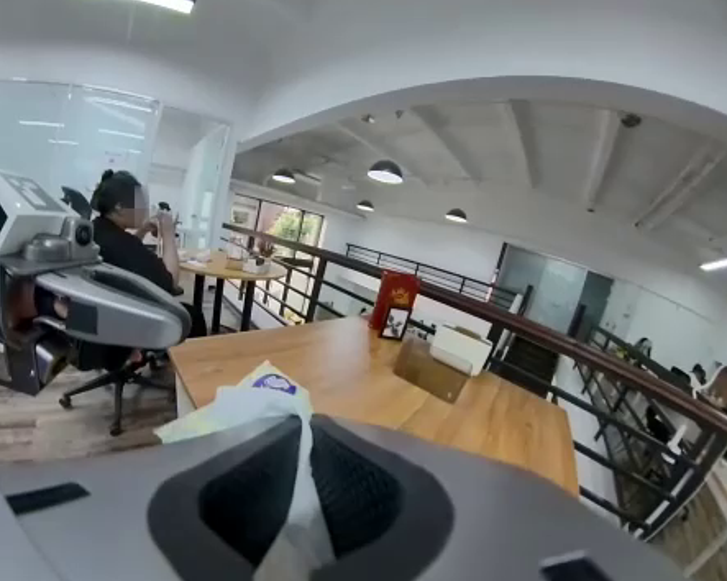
How far off is the point at <140, 138> from whoever took this picture in metres? Answer in JSON.
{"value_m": 2.04}

Can you tell how far the point at <373, 79> is from the camera in metres? Answer in JSON.
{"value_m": 1.66}

Between the point at <517, 320> and the point at <238, 128>, how far is it in metres? Answer in JSON.
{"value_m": 3.98}

Find the depth of the point at <437, 201>. Give it in metres. Answer in JSON.
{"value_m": 7.12}

Where along the depth axis is the point at <238, 128>, counting from the camera in metres? Answer in JSON.
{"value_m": 2.96}

Find the depth of the point at <517, 320>. Give it in metres. Answer in JSON.
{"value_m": 1.19}

How far away from the viewer does the point at <317, 327> sit in metres? Answer in JSON.
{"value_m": 1.05}

